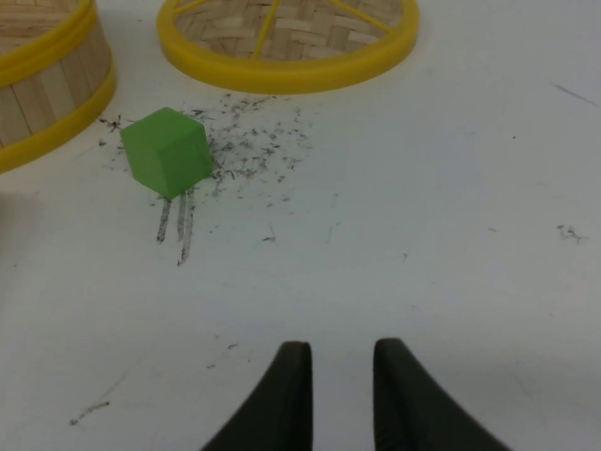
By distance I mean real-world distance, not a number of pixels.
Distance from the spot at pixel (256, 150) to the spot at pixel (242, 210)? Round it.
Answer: roughly 0.06 metres
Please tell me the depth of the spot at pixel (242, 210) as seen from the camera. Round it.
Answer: About 0.33 metres.
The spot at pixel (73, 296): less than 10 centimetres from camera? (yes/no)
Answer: No.
